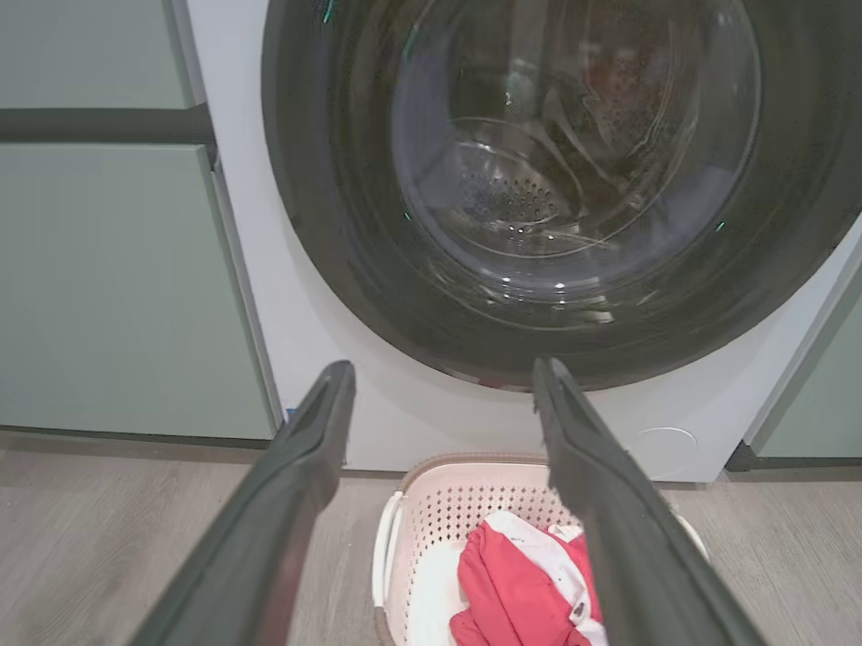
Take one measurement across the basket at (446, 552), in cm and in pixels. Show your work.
Actual size ≈ 24.2 cm
Opposite edges: (377, 637), (526, 457)
Size in the image = sqrt((526 - 377)^2 + (637 - 457)^2) = 234 px
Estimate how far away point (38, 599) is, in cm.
53.5
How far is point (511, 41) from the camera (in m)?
0.366
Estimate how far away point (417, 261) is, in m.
0.449
